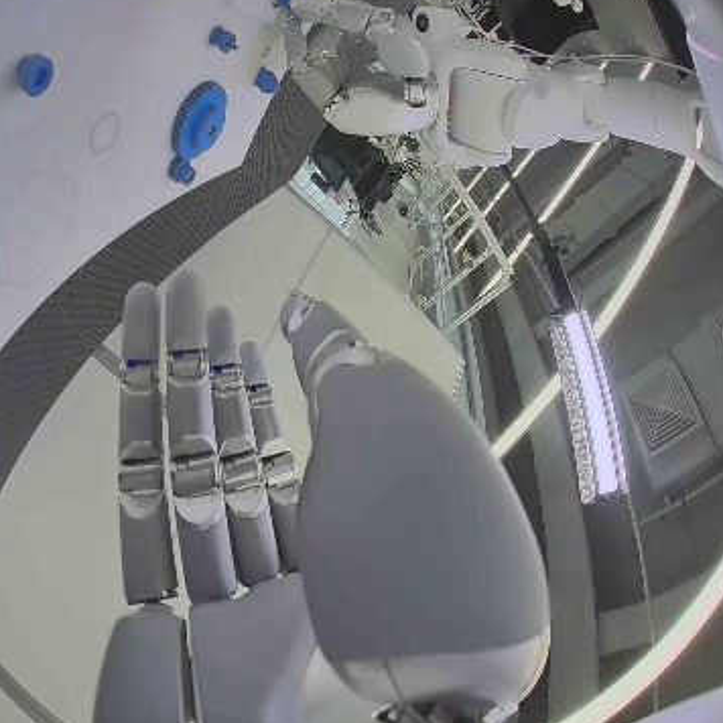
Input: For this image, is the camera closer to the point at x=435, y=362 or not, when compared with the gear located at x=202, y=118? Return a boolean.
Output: false
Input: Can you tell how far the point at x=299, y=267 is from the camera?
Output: 51.8 inches
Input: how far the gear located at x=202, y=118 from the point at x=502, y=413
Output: 120.5 inches
